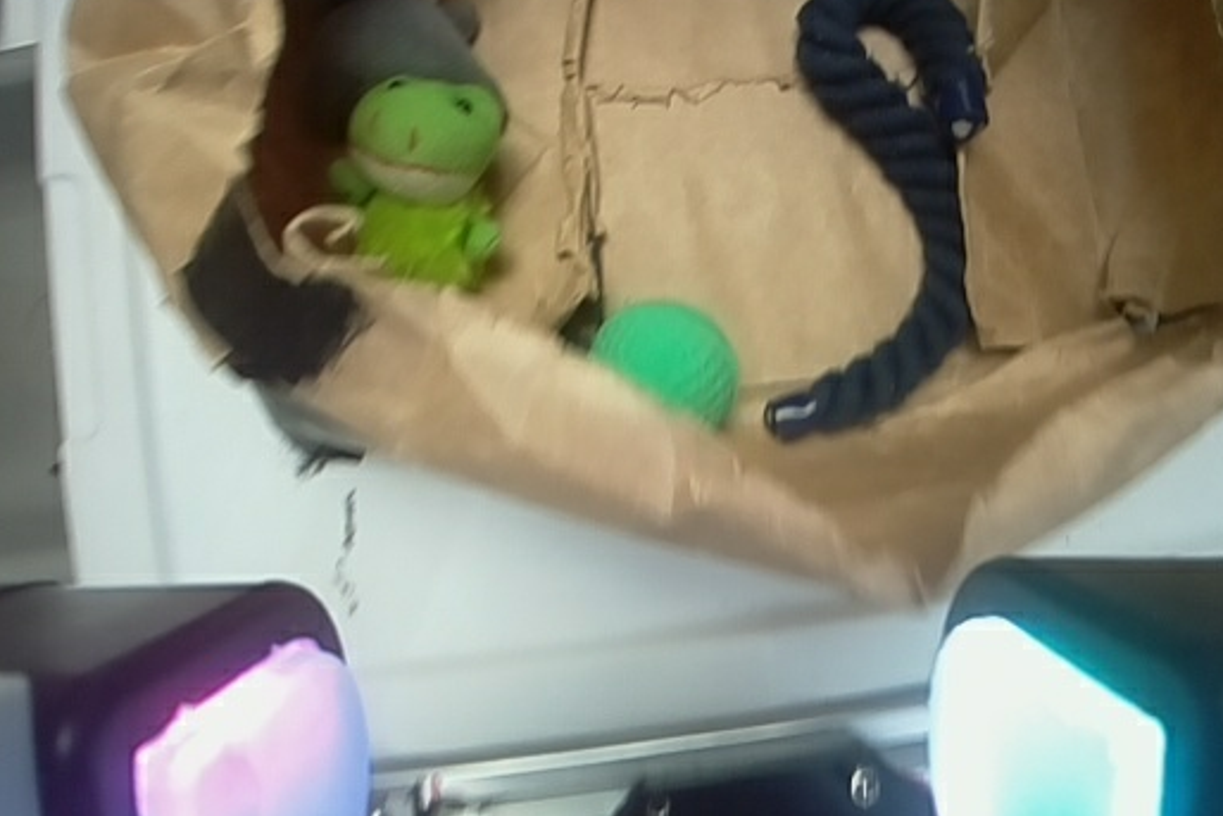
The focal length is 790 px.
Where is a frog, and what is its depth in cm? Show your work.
Location: (427, 136)
Endpoints: (331, 178), (481, 185)
Span in the image = sqrt((481 - 331)^2 + (185 - 178)^2) = 150 px
Physical span ≈ 4.0 cm
Distance from the camera = focal length * physical span / span in the image = 790 * 4.0 / 150 = 21.1 cm
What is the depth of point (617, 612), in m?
0.23
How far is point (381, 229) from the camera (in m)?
0.20
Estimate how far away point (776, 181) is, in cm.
23.6
